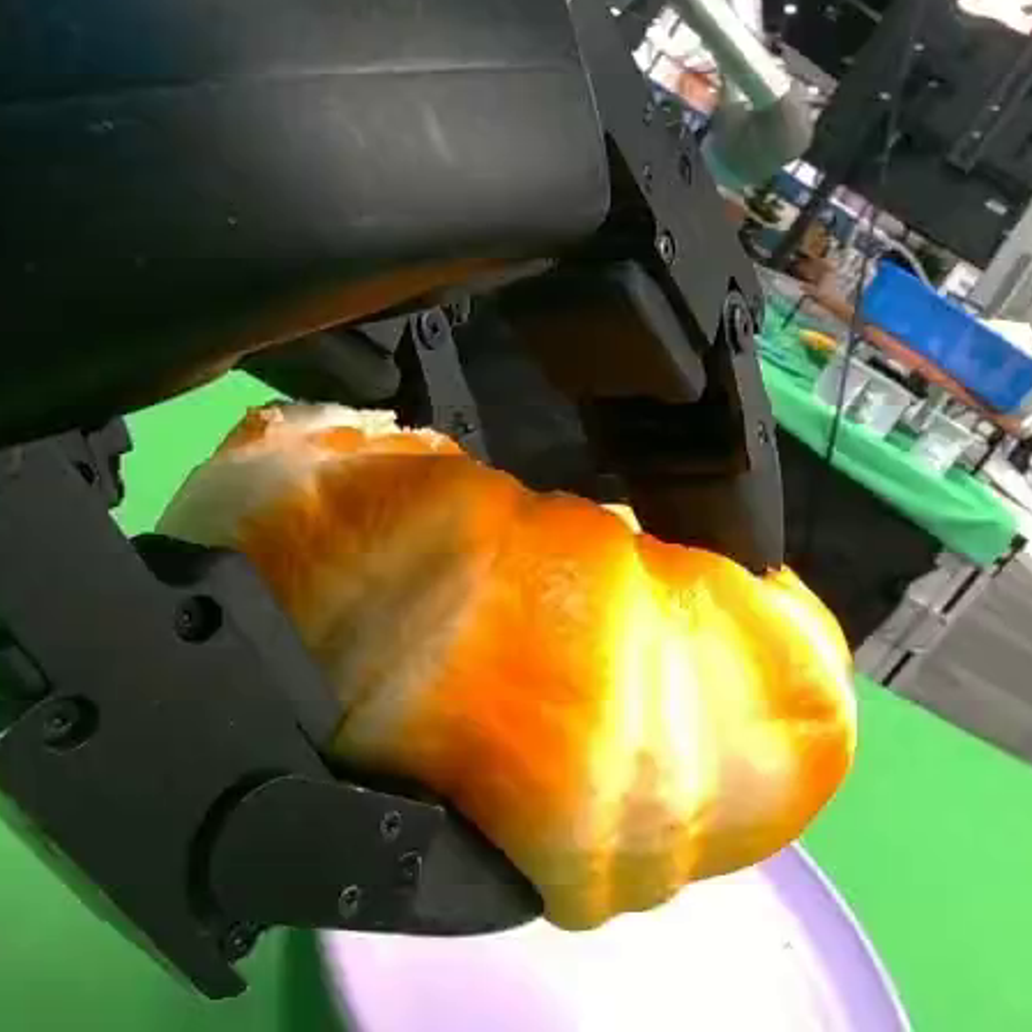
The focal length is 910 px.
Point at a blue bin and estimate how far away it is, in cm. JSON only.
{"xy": [934, 328], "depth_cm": 107.2}
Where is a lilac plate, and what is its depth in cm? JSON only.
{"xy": [756, 950], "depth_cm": 30.5}
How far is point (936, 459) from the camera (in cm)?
106.3
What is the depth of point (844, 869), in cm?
38.9
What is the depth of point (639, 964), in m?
0.27
